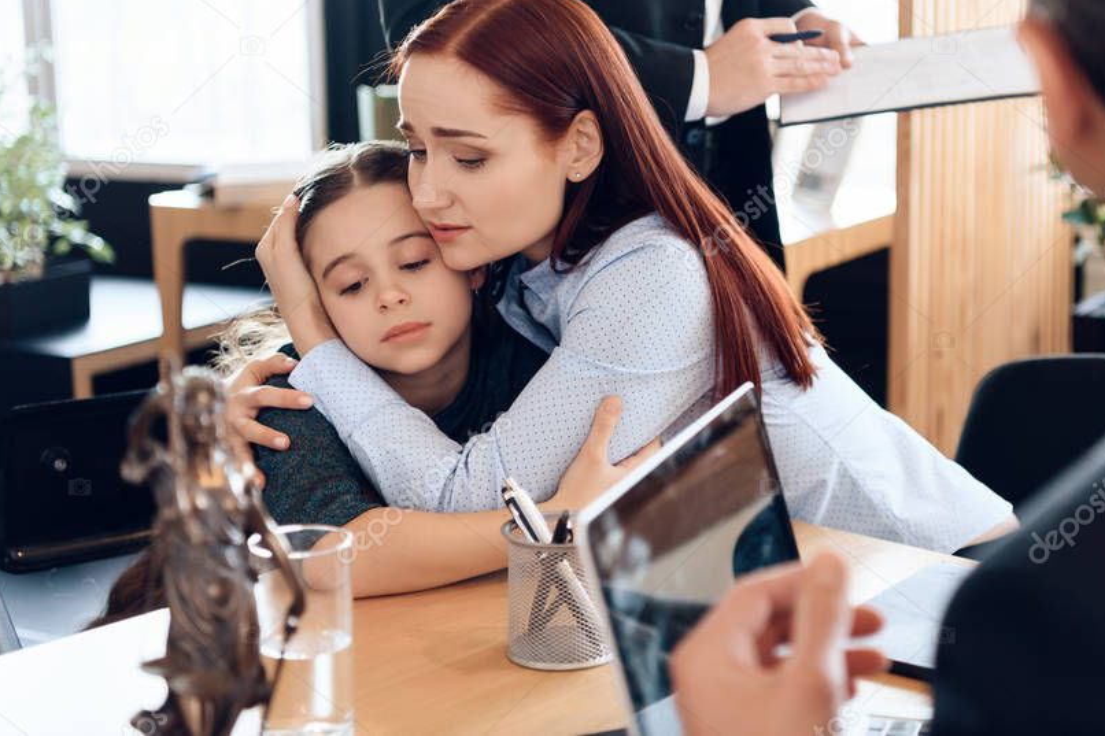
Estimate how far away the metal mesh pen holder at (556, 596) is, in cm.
103.4
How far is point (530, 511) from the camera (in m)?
1.061
